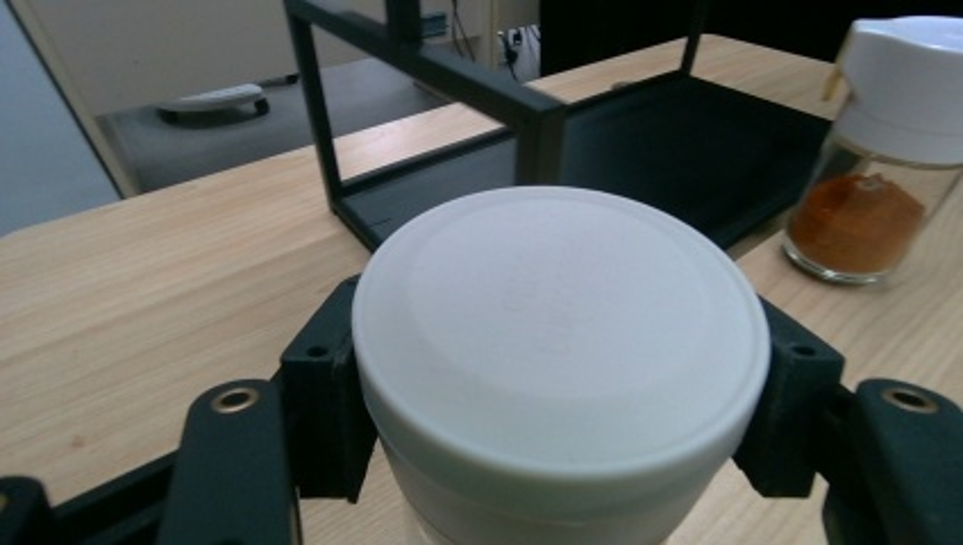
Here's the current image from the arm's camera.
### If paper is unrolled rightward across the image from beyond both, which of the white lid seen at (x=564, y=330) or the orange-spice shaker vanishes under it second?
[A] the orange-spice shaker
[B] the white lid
[A] the orange-spice shaker

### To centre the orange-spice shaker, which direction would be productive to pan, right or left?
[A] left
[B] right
[B] right

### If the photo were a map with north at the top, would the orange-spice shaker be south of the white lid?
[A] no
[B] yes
[A] no

